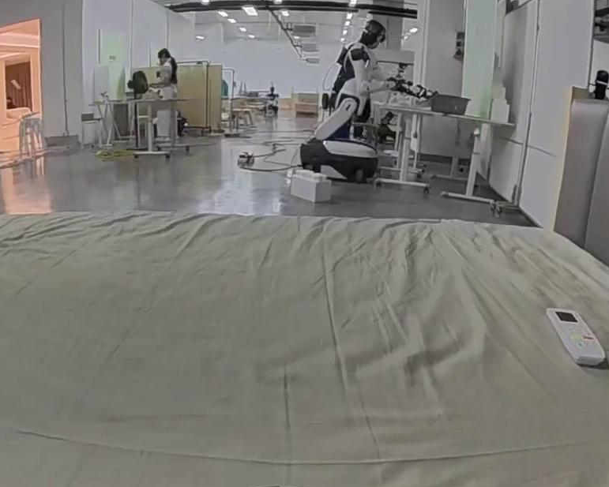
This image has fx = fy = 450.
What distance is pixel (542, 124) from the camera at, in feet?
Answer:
9.6 feet
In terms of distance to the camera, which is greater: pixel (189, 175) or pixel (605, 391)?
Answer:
pixel (189, 175)
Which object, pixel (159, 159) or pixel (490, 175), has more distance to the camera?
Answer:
pixel (159, 159)
